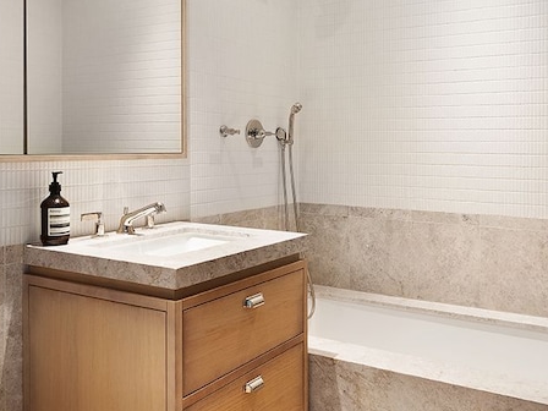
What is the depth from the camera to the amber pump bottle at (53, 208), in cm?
175.0
